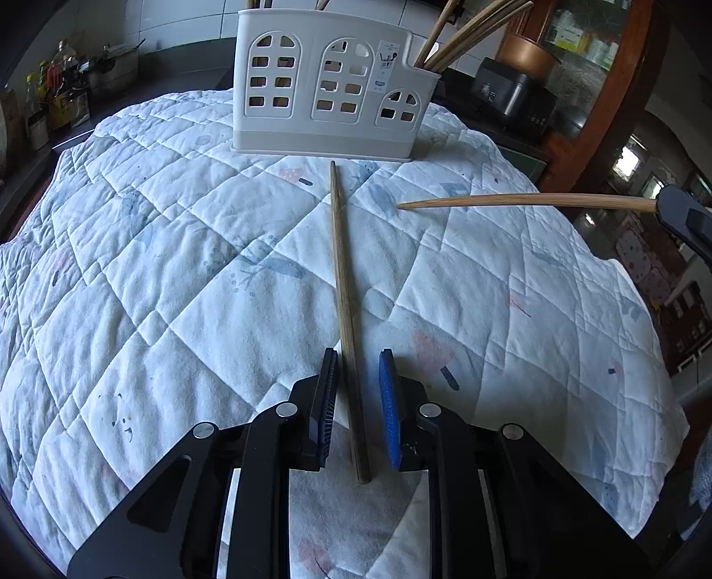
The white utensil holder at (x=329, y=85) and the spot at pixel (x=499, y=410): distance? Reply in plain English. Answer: The spot at pixel (x=499, y=410) lies at a distance from the white utensil holder at (x=329, y=85) of about 272 millimetres.
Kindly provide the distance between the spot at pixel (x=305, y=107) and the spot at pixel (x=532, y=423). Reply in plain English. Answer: The segment joining the spot at pixel (x=305, y=107) and the spot at pixel (x=532, y=423) has a length of 294 millimetres.
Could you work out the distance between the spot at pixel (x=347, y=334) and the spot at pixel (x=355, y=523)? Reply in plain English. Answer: The spot at pixel (x=355, y=523) lies at a distance from the spot at pixel (x=347, y=334) of about 90 millimetres.
